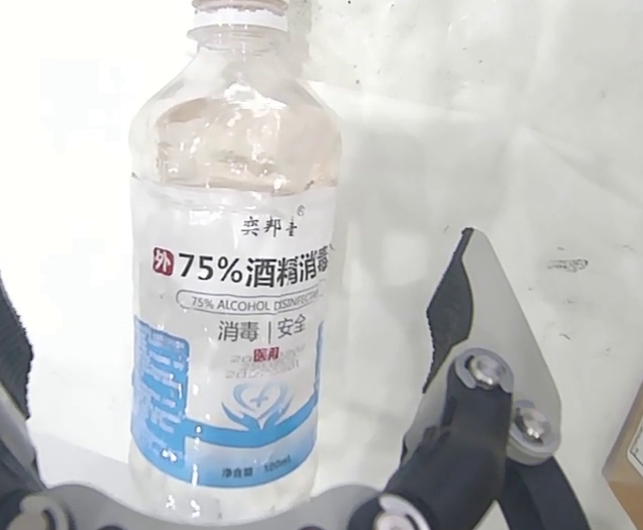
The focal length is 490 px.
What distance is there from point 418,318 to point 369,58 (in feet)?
0.32

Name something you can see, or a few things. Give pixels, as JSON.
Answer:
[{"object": "clear disinfectant bottle", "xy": [235, 156]}]

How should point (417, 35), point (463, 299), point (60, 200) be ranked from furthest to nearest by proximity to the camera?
point (60, 200)
point (417, 35)
point (463, 299)

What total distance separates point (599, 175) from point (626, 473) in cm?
10.6

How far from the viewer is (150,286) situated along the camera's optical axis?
13.2cm

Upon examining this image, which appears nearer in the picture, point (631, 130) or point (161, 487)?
point (161, 487)

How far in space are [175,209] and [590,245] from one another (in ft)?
0.47

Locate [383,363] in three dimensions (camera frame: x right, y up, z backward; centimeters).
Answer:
(2.3, -3.8, -20.3)

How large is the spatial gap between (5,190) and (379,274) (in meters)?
0.16

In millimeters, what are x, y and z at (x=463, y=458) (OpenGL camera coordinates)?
(22, -30, -85)

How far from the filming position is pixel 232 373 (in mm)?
134

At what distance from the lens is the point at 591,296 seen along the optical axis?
192 mm

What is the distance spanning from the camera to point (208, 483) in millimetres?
143

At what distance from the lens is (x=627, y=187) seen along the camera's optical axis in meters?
0.18

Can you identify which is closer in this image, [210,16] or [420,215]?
[210,16]

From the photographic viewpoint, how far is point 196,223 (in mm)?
124

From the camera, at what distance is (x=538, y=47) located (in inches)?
6.51

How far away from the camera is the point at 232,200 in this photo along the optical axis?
0.12 m
